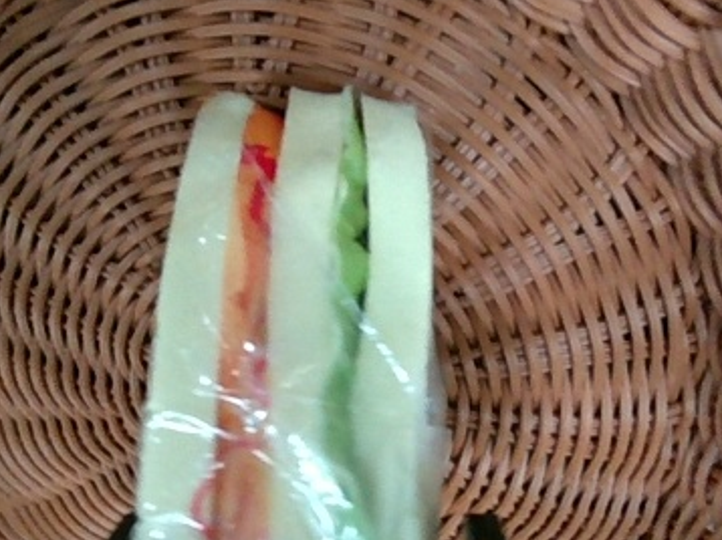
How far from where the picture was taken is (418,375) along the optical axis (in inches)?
5.49

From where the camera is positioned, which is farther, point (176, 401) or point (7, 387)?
point (7, 387)

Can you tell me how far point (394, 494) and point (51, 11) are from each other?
0.438ft

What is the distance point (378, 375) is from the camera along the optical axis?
0.138 meters

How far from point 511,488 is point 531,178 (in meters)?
0.082

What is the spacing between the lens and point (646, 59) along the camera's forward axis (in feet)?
0.490

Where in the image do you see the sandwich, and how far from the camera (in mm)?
(299, 385), 135 mm

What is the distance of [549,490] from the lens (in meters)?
0.200

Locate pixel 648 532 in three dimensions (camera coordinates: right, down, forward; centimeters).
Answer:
(7.7, 7.0, 20.4)

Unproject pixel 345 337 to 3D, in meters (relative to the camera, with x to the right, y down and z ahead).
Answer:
(-0.003, 0.012, 0.140)

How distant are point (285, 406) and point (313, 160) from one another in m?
0.048

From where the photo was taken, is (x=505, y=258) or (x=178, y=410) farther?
(x=505, y=258)

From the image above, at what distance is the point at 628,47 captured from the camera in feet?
0.494

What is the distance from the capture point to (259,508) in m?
0.128

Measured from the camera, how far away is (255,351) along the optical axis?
0.450 ft

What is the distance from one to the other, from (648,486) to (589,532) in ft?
0.065

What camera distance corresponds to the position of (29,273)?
0.204m

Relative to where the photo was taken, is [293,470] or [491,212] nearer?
[293,470]
